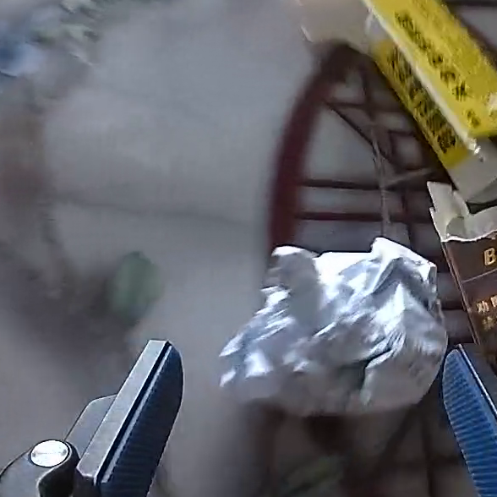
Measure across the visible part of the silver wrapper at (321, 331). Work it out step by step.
Physical span ≈ 7.2 cm
Edge pixels: (230, 340), (443, 321)
Span in pixels = √((443 − 230)² + (340 − 321)²) = 214 px
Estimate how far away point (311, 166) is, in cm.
23.7
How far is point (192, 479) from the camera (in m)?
0.16
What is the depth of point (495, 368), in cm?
20.4
